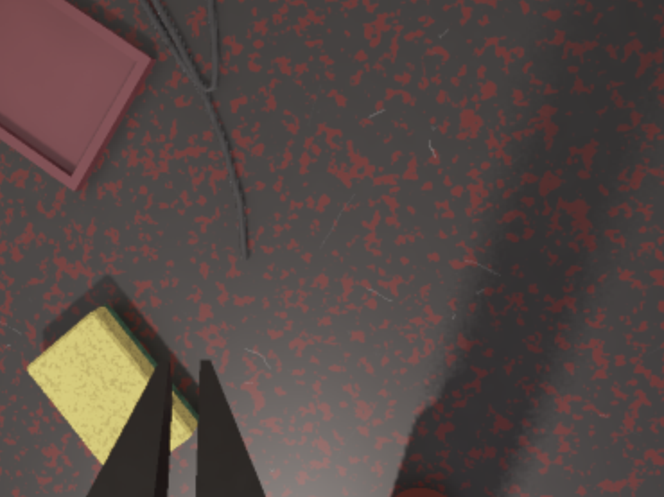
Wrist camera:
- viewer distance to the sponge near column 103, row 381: 43.5 centimeters
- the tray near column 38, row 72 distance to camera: 42.6 centimeters
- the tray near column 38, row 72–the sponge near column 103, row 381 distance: 20.6 centimeters
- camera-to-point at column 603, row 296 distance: 42.3 centimeters
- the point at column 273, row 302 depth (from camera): 44.1 centimeters
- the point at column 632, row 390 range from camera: 43.1 centimeters
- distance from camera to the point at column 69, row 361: 43.5 centimeters
